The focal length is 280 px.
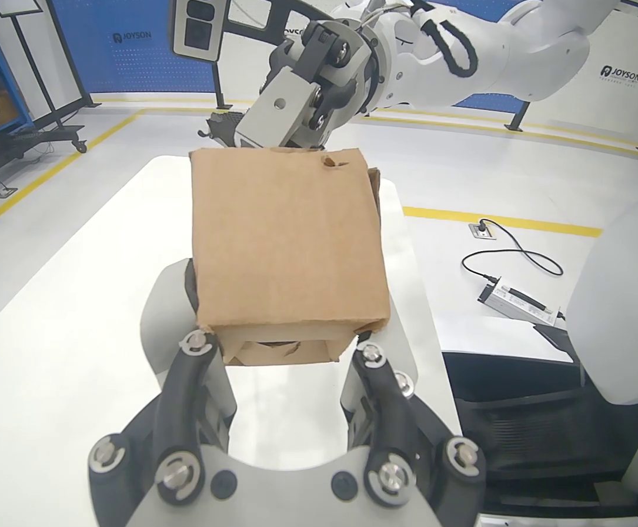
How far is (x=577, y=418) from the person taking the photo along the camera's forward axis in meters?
0.54

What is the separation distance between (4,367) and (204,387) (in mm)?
391

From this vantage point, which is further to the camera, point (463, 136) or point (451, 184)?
point (463, 136)

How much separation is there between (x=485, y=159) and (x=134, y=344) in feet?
8.85

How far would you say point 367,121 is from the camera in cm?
283.2

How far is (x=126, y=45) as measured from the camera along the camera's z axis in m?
2.52

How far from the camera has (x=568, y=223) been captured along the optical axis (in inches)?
69.52

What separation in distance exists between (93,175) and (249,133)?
7.539 ft

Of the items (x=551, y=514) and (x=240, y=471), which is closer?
(x=240, y=471)

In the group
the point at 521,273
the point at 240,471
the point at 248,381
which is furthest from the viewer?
the point at 521,273

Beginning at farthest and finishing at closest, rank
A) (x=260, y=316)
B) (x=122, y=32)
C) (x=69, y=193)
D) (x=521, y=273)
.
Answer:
(x=122, y=32) → (x=69, y=193) → (x=521, y=273) → (x=260, y=316)

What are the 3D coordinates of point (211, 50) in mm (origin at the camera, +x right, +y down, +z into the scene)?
(-75, -150, 196)

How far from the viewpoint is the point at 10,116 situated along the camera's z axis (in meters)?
2.00

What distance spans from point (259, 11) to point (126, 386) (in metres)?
3.10

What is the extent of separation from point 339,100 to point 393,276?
33.7cm

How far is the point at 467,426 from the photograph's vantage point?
0.62m

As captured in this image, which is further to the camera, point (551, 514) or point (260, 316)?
point (551, 514)

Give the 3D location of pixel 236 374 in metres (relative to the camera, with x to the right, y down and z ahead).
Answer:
(-0.095, 0.130, 0.310)

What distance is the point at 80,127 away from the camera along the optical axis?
2.22 meters

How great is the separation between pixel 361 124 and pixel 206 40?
2.86 meters

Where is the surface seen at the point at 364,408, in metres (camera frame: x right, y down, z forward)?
(0.014, 0.045, 0.085)

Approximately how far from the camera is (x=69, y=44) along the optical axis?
8.108 ft

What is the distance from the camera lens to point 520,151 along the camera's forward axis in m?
2.49
